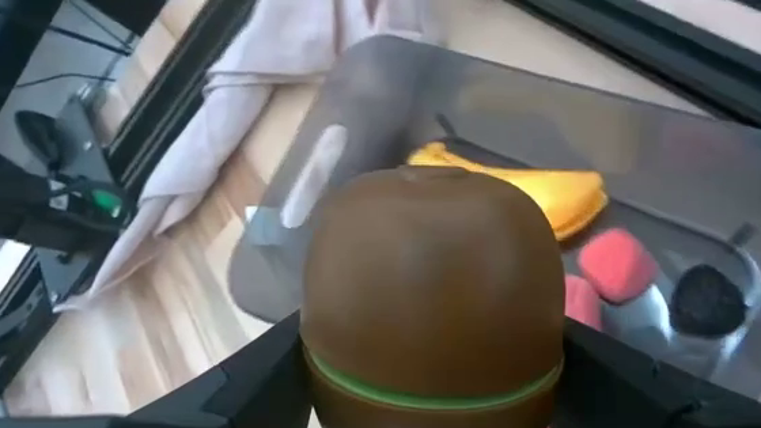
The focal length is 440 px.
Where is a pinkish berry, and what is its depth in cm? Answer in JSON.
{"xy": [614, 261], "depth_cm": 18.5}
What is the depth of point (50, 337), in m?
0.437
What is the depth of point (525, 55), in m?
0.243
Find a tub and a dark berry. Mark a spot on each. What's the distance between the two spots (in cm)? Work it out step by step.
Tub: pixel (379, 94), depth: about 23.1 cm
Dark berry: pixel (707, 299), depth: about 17.3 cm
Offset in the image plane: about 16.4 cm
Depth offset = 23.1 - 17.3 = 5.8 cm
Total distance = sqrt(offset in the image plane^2 + depth offset^2) = sqrt(16.4^2 + 5.8^2) = 17.4 cm
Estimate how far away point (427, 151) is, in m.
0.235
